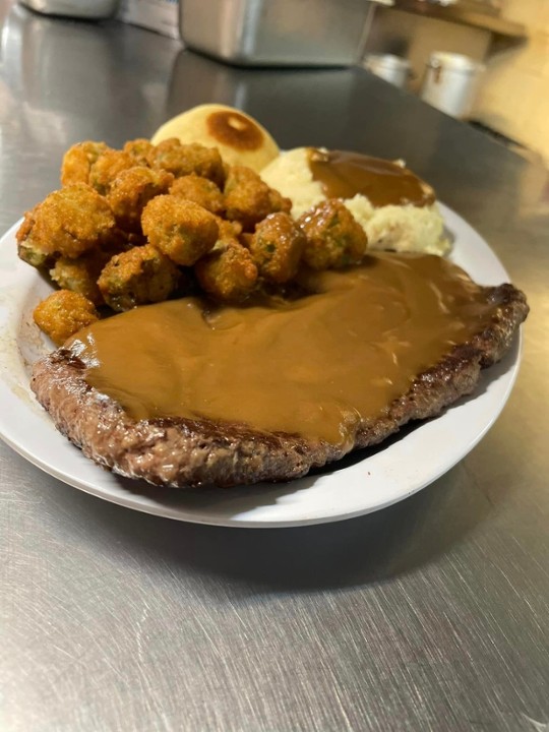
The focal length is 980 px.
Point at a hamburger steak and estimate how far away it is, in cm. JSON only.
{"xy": [243, 442], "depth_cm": 36.8}
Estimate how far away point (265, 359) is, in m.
0.409
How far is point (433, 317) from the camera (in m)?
0.463
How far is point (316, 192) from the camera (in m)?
0.560
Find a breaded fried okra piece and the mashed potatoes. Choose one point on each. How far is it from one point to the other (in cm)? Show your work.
Breaded fried okra piece: pixel (66, 224), depth: about 43.9 cm
Mashed potatoes: pixel (369, 217), depth: about 54.9 cm
Gap in the image plane: about 14.8 cm
Depth gap = 54.9 - 43.9 = 11.0 cm
Total distance = sqrt(gap in the image plane^2 + depth gap^2) = sqrt(14.8^2 + 11.0^2) = 18.4 cm
